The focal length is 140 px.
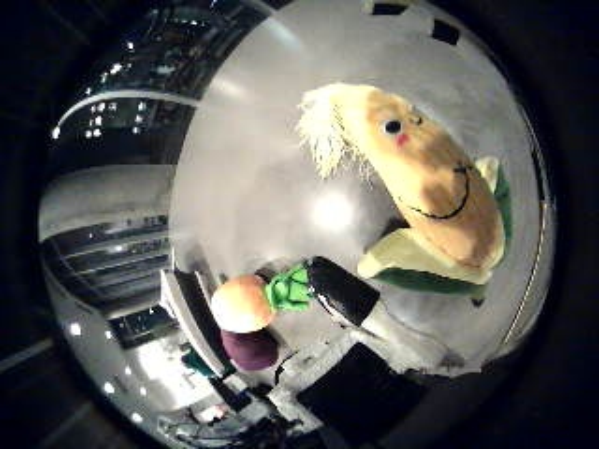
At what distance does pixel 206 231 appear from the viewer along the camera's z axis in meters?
0.318

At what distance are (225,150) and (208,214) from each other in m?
0.154

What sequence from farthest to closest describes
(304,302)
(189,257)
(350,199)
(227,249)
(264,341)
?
(189,257), (227,249), (264,341), (304,302), (350,199)

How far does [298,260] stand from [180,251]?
0.674 m

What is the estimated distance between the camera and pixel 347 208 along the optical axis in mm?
132

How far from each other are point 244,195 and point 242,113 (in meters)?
0.156

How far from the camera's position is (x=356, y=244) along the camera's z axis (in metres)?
0.130

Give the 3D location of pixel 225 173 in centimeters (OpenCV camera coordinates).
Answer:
(-13.8, -9.3, 24.4)

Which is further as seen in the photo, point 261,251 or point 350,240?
point 261,251

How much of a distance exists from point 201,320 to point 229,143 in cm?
44.7

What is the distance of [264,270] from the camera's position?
209 mm

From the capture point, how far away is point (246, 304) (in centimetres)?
14.9

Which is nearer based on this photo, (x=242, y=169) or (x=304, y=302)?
(x=304, y=302)

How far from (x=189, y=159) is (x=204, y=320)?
49.0cm

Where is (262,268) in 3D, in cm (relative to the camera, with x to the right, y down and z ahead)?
(-5.4, 7.4, 21.1)

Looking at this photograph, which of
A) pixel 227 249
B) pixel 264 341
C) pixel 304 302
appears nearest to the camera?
pixel 304 302

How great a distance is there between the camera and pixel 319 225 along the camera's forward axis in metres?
0.151

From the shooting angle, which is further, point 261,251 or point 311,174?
point 261,251

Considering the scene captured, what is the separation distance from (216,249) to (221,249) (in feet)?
0.106

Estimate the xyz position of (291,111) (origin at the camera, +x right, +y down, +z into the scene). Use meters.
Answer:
(-0.008, -0.143, 0.152)

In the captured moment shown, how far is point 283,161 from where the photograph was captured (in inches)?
6.59

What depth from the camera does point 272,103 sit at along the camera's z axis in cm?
16.7

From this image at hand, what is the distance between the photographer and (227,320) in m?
0.147
